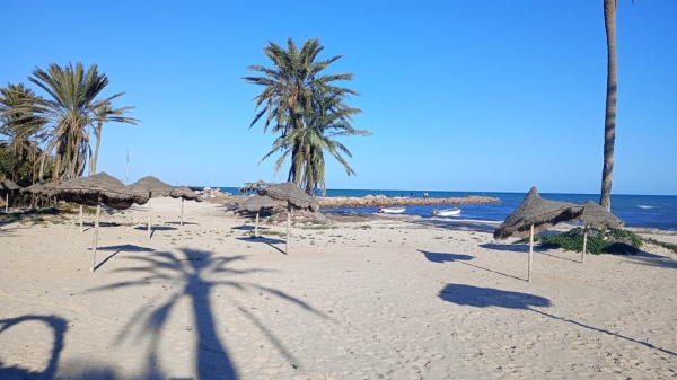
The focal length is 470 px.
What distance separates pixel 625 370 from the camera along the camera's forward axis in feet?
19.1

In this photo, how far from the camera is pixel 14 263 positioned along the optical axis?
1159cm

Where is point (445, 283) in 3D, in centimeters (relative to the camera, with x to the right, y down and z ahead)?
(262, 230, 1150)

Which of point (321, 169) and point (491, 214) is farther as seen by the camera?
point (491, 214)

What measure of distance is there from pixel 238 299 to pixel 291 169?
2115 centimetres

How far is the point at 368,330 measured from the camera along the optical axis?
7.50 meters

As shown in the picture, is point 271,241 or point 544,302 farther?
point 271,241

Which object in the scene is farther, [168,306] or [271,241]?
[271,241]

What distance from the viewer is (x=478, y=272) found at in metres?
13.3

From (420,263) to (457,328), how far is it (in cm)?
700

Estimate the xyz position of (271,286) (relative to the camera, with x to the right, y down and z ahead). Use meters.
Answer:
(-1.49, 2.15, 10.38)

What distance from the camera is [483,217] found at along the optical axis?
53.1m

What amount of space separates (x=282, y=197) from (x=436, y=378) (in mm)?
10654

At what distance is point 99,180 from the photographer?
445 inches

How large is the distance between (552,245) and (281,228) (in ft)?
44.4

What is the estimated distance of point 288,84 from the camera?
2909 cm

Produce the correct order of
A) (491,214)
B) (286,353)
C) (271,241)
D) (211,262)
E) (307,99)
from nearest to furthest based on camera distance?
1. (286,353)
2. (211,262)
3. (271,241)
4. (307,99)
5. (491,214)

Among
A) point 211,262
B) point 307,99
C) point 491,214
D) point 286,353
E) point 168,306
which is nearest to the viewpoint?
point 286,353

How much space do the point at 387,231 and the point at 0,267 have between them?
1744 centimetres

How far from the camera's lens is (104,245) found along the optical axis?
1559 cm

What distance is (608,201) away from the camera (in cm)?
1836

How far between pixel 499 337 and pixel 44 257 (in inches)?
465

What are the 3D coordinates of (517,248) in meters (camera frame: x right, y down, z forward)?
(7.18, 2.35, 18.77)
